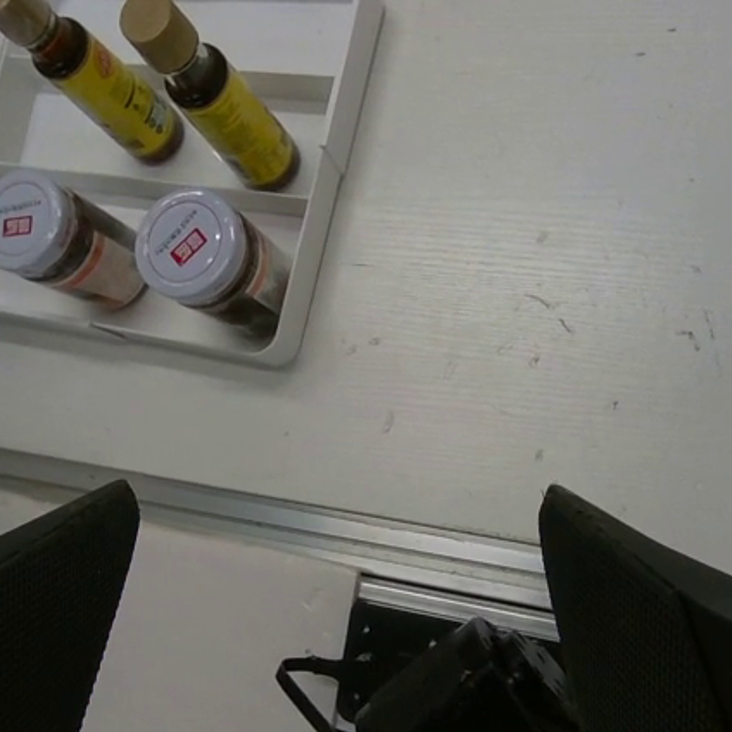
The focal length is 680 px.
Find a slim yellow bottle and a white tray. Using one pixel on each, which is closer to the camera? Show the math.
Slim yellow bottle: at (78, 64), depth ≈ 37.9 cm
White tray: at (304, 50), depth ≈ 45.8 cm
Compare the depths: 37.9 < 45.8
Answer: slim yellow bottle
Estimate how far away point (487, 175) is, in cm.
41.8
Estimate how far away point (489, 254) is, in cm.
41.2
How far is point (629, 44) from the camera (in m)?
0.403
